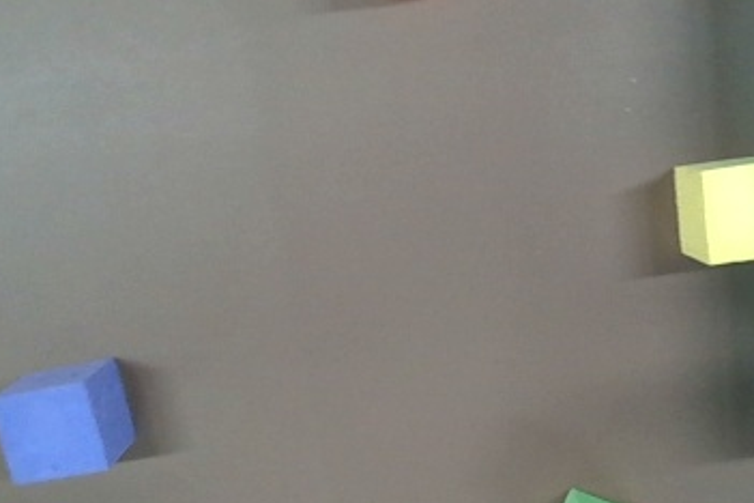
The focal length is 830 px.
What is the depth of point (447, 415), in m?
0.59
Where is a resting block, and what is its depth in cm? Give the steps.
Pixel: (63, 420)
Endpoints: (50, 369), (75, 474)
Size in the image = √((75 - 50)² + (474 - 369)²) = 108 px
Actual size ≈ 7.2 cm
Depth = focal length × actual size / size in the image = 830 × 7.2 / 108 = 55.3 cm
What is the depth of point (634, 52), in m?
0.55
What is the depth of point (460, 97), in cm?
54.9
